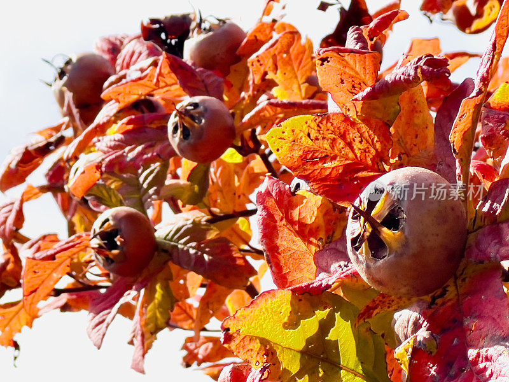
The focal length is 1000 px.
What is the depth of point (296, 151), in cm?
33.5
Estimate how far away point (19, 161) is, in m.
0.618
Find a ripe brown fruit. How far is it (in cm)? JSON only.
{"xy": [406, 233], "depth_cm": 30.3}
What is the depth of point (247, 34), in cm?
54.1
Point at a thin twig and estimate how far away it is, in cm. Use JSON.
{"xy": [77, 290], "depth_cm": 56.4}
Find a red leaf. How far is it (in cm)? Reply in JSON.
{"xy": [294, 230], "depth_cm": 35.3}
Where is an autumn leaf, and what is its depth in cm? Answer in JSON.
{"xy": [331, 152], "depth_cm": 33.7}
